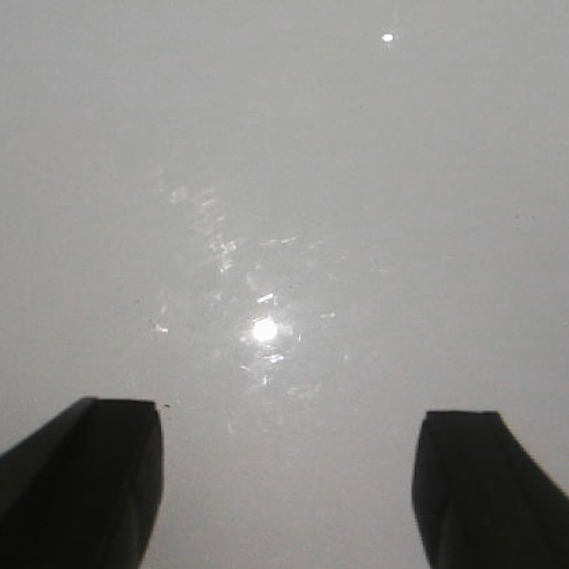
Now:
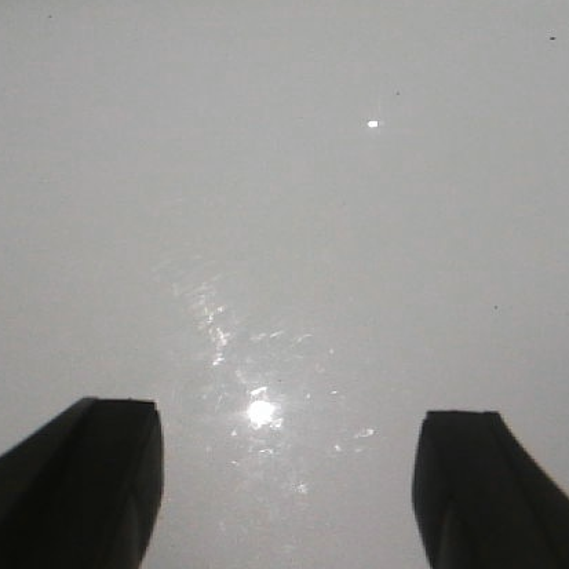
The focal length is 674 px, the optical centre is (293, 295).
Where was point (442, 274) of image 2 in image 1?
[462, 181]
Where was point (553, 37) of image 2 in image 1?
out of view
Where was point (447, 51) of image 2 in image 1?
out of view
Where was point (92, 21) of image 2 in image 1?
out of view
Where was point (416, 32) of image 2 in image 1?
out of view
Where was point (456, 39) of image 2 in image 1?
out of view
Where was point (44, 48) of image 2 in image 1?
out of view
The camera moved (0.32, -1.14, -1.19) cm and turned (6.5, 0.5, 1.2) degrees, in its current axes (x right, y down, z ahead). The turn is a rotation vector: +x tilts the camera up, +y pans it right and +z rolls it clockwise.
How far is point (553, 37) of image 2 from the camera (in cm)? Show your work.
Match in image 1: out of view, so can't triangulate
Estimated depth ~ 62.7 cm
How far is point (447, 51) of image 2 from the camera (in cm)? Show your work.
Match in image 1: out of view, so can't triangulate
Estimated depth ~ 62.4 cm
